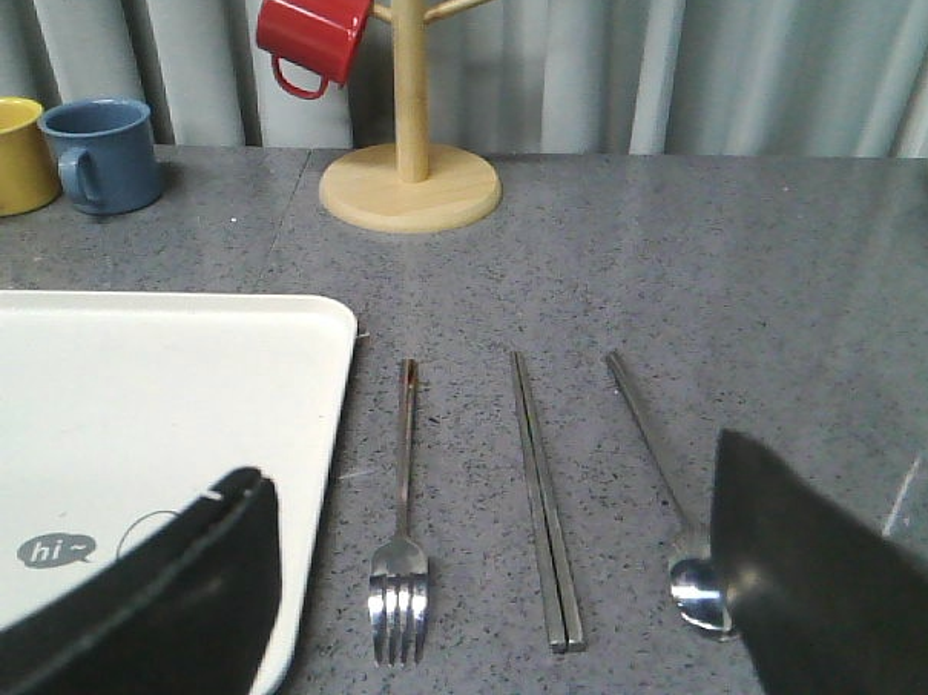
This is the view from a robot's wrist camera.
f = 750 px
Input: Measured only along the gripper's pointing direction, how far away from the fingertips is the spoon? Measure in mm. Leave out the unit.
Output: 164
Input: Which way and how far, on each of its three axes, should the hand travel to reach the fork? Measure in mm.
Output: left: 41, then down: 148, then forward: 170
Input: gripper pushed 150mm where it points... still short of the tray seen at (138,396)? (Y/N)
Output: Y
Input: To aim at the spoon, must I shift up or down in what my camera sees?
Output: down
Input: How far left or right should I steer the arm to line up with the tray? Measure in mm.
Output: left: 192
Input: hmm, the spoon... left of my hand or right?
Output: right
